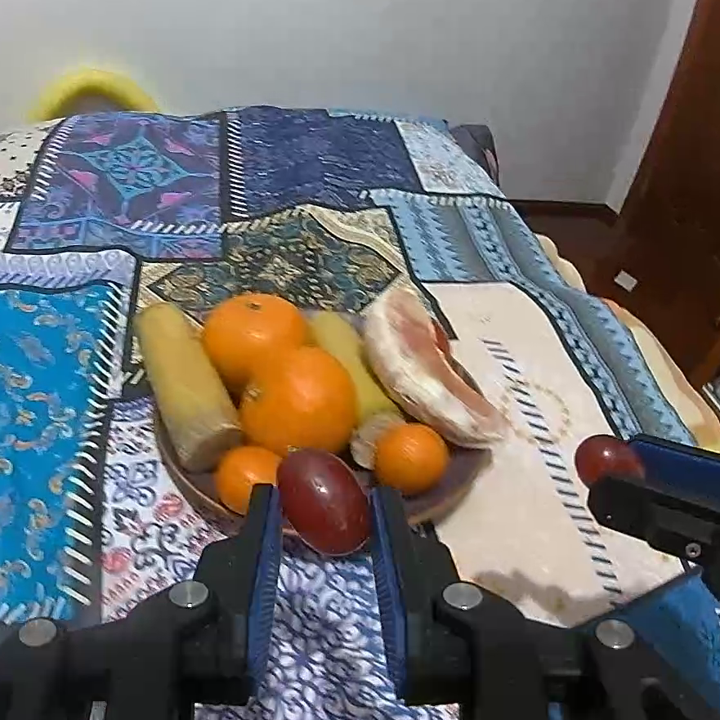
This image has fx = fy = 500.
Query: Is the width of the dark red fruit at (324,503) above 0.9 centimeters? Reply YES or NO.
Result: YES.
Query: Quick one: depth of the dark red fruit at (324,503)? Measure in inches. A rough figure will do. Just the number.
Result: 4
